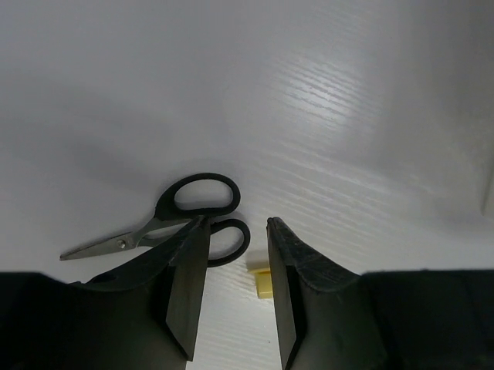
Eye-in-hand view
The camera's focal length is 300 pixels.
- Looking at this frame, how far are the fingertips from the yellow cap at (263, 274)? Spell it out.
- Two inches.
